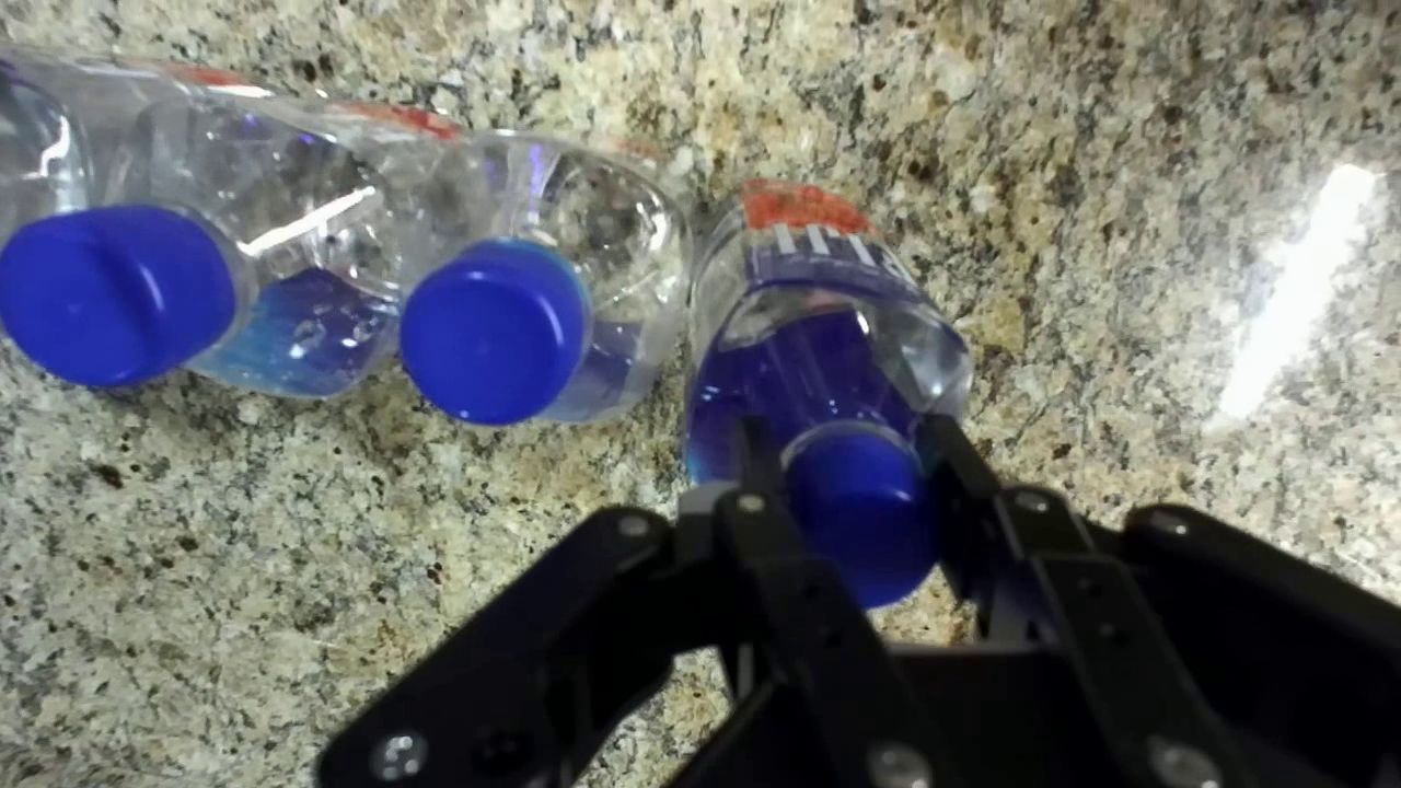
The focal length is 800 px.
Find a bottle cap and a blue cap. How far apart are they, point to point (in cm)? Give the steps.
Bottle cap: pixel (854, 474), depth ≈ 14.6 cm
Blue cap: pixel (118, 299), depth ≈ 13.2 cm
Offset across the image ≈ 12.7 cm
Depth offset = 14.6 − 13.2 = 1.4 cm
Distance = √(offset across the image² + depth offset²) = √(12.7² + 1.4²) = 12.8 cm
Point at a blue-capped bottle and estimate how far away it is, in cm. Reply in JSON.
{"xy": [829, 351], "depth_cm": 17.3}
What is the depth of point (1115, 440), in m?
0.333
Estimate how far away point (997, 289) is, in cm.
31.4
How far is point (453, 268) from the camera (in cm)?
13.2
